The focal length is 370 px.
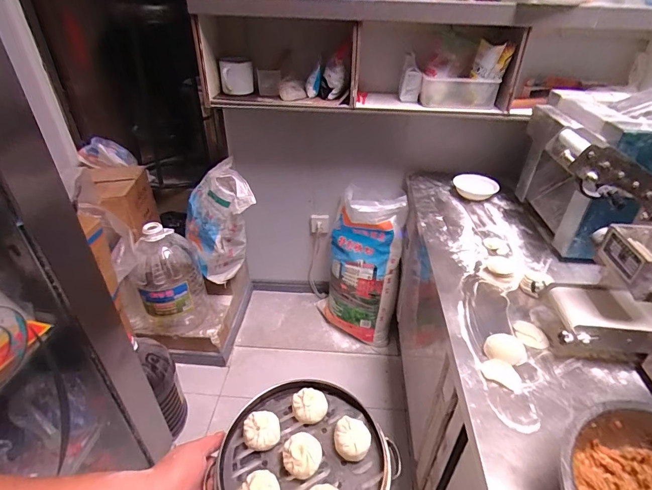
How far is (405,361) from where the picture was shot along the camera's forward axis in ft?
5.859

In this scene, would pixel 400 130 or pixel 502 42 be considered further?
pixel 400 130

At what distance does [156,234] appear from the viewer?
4.773ft

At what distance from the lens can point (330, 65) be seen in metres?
1.291

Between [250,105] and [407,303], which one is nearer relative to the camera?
[250,105]

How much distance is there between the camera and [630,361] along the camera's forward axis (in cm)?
83.6

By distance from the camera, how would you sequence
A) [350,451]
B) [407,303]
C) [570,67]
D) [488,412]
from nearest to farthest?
[350,451] → [488,412] → [570,67] → [407,303]

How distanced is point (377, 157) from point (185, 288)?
96.9cm

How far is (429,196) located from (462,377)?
83.4 cm

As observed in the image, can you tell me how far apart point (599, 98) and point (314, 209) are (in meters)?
1.169

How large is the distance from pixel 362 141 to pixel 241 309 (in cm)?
105.3

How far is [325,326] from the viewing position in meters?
1.953

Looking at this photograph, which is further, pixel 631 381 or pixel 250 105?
pixel 250 105

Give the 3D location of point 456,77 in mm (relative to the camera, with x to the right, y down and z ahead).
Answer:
(453, -582, 1291)

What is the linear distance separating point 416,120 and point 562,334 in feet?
2.984

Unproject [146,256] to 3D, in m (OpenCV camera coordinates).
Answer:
(-0.700, 0.044, 1.447)

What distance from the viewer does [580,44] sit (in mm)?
1284

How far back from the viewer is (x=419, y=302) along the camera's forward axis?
170.8 centimetres

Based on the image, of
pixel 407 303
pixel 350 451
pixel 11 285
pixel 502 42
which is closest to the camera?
pixel 350 451

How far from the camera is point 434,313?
169.8 centimetres

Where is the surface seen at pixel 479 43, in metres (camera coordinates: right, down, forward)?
(0.502, -0.655, 1.210)

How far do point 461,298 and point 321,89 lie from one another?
0.914m

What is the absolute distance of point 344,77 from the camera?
1331 mm
